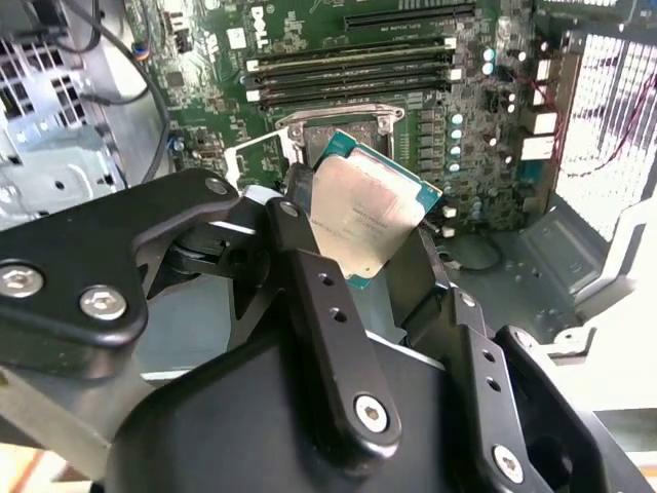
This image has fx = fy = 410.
Query: Which one is farther, camera-wise: the cpu located at (366, 217) or the spot at (475, 479)?
Result: cpu located at (366, 217)
Query: Depth-wise, how much farther is the spot at (345, 120) than the spot at (366, 347)? [millimeters] Digits only.
Result: 250
Query: The spot at (418, 274) — depth? [millimeters] Digits only.
Result: 137
Query: Can you tell how far the spot at (267, 112) is from the camera? [millimeters] Digits only.
Result: 322
Query: The spot at (381, 232) is how far from the camera? [millimeters] Digits only.
Result: 152
Query: distance from camera to the spot at (190, 55)? [millimeters] Digits only.
Result: 300
